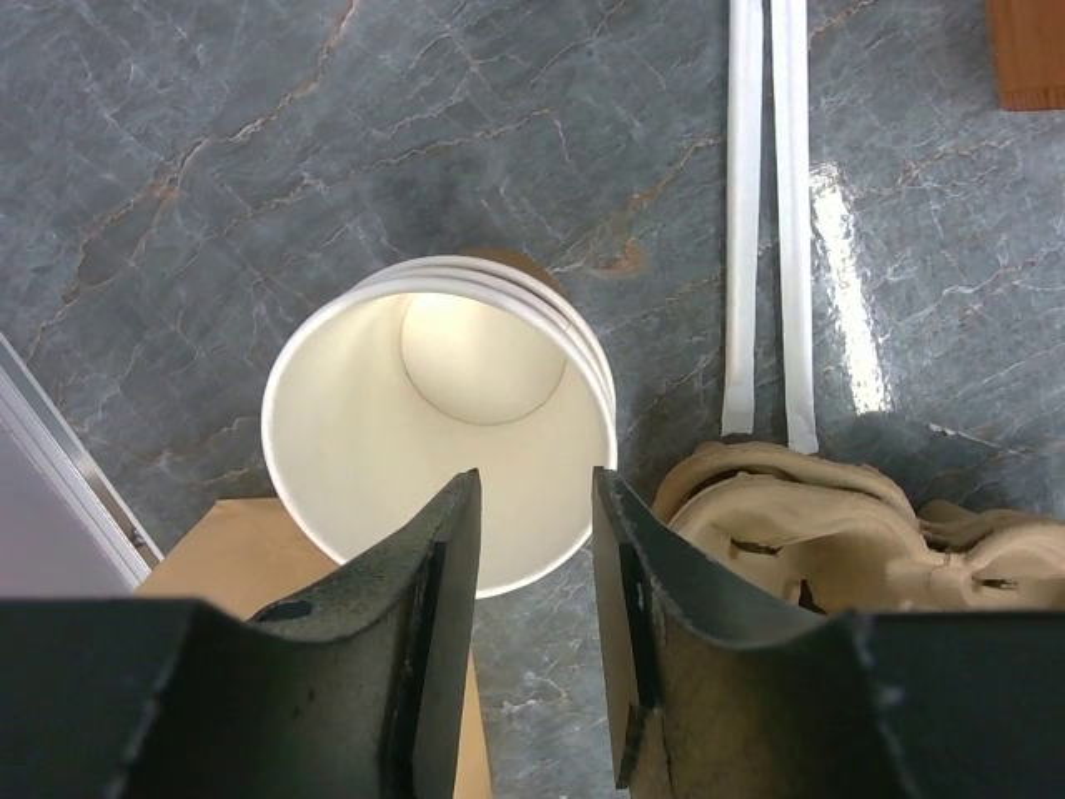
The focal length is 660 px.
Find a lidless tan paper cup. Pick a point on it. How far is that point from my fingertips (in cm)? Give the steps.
Where the fingertips would meet: at (534, 483), depth: about 14.9 cm
Lidless tan paper cup: at (453, 365), depth: about 24.2 cm
Ahead = object depth - fingertip depth = 24.2 - 14.9 = 9.3 cm
Right of the fingertips: about -3.1 cm
Down from the fingertips: about -3.2 cm
Straight-line distance = sqrt(ahead^2 + right^2 + down^2) = sqrt(9.3^2 + (-3.1)^2 + (-3.2)^2) = 10.3 cm
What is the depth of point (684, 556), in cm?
9.2
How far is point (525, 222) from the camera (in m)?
0.253
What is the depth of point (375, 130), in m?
0.242
